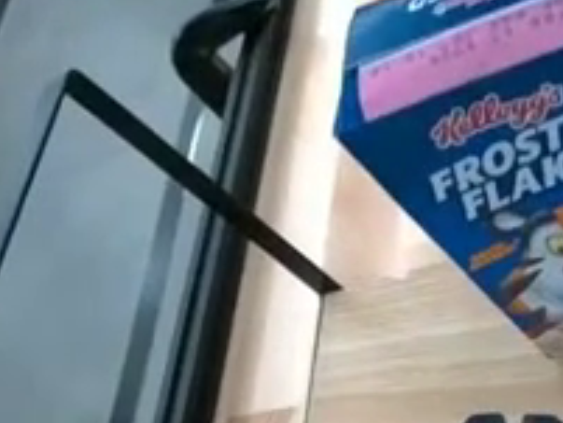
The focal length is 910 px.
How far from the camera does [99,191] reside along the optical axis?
97.03 inches

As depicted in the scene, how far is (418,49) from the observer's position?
19.6 centimetres

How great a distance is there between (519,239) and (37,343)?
215.3cm

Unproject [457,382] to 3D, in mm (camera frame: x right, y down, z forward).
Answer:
(59, 57, 296)

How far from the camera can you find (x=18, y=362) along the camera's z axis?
226.6cm

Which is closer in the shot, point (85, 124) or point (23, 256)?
point (23, 256)

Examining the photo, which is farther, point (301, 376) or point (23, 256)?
point (23, 256)

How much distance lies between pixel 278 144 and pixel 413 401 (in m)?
0.241

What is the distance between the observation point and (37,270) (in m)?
2.447

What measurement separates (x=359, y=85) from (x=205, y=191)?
12.7 centimetres

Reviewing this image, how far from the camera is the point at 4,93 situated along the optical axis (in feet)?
10.407

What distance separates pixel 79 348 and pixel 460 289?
1916 mm

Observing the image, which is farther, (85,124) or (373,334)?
(85,124)

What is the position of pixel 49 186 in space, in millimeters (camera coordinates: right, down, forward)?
(-624, -62, 2649)

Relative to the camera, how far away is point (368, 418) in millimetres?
313

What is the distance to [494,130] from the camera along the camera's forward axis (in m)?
0.196

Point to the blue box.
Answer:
(561, 135)

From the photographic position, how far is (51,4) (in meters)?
3.345
